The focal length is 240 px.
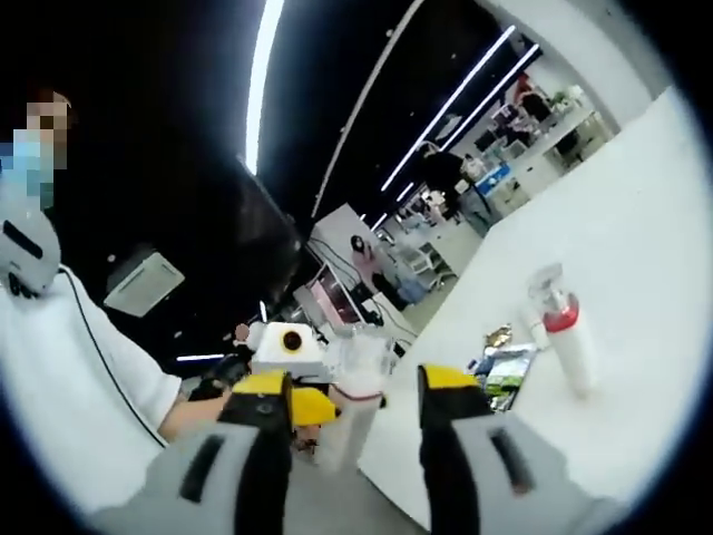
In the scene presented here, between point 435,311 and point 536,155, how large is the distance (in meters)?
2.158

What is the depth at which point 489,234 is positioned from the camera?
39.68 inches

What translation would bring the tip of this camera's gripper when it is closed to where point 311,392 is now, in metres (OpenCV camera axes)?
(-0.039, 0.025, 0.003)

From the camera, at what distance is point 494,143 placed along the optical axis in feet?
13.362

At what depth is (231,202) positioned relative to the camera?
8.100 feet

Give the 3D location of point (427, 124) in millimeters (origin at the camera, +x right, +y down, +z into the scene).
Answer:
(1523, -2968, 4073)

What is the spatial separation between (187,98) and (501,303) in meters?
2.258

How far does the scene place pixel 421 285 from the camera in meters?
3.621

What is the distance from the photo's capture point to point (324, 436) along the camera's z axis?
0.127 metres

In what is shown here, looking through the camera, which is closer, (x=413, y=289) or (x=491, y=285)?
(x=491, y=285)

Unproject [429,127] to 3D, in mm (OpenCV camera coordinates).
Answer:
(1598, -2950, 4168)

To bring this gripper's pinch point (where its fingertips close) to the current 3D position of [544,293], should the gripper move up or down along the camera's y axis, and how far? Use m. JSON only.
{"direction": "up", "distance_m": 0.032}

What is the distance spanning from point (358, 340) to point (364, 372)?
0.067ft

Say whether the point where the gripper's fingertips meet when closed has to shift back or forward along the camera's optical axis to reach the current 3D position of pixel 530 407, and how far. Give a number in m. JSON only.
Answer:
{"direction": "forward", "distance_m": 0.063}

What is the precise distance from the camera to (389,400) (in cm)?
49.1

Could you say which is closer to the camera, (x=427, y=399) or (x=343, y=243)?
(x=427, y=399)

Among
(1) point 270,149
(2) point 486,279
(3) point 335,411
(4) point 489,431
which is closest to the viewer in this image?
(4) point 489,431

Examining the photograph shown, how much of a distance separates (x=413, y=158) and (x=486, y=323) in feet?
16.775

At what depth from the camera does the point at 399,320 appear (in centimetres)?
228.7

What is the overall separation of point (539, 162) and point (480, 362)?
215.8cm

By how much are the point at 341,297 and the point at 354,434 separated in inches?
25.09

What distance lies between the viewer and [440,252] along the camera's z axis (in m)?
3.022

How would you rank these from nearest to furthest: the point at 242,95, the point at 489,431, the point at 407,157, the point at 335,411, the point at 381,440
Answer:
the point at 489,431 → the point at 335,411 → the point at 381,440 → the point at 242,95 → the point at 407,157

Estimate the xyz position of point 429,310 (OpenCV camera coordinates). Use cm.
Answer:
(99.8, 59.2, 296.3)

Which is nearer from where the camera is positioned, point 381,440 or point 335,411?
point 335,411

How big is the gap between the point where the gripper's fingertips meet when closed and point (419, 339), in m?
0.622

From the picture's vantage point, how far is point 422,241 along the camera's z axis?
11.062ft
